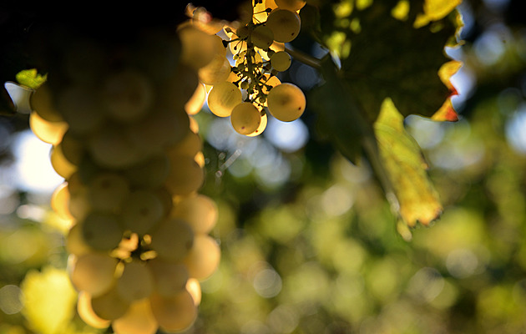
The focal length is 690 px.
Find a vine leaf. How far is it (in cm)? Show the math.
Pixel: (406, 169)
Edge pixels: (382, 103), (426, 224)
Size in the image = sqrt((426 - 382)^2 + (224 - 103)^2) = 129 px
True size ≈ 5.8 cm
Depth = focal length * true size / size in the image = 690 * 5.8 / 129 = 31.0 cm
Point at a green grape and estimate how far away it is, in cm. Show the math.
Pixel: (113, 148)
Edge pixels: (89, 137), (139, 160)
Size in the image = sqrt((139 - 89)^2 + (160 - 137)^2) = 55 px
True size ≈ 1.6 cm
Depth = focal length * true size / size in the image = 690 * 1.6 / 55 = 20.1 cm
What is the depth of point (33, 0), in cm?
19.9
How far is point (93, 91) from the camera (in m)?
0.196
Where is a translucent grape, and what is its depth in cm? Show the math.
Pixel: (127, 95)
Edge pixels: (102, 98), (153, 93)
Size in the image = sqrt((153 - 102)^2 + (98 - 93)^2) = 51 px
True size ≈ 1.4 cm
Depth = focal length * true size / size in the image = 690 * 1.4 / 51 = 18.9 cm
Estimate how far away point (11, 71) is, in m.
0.241
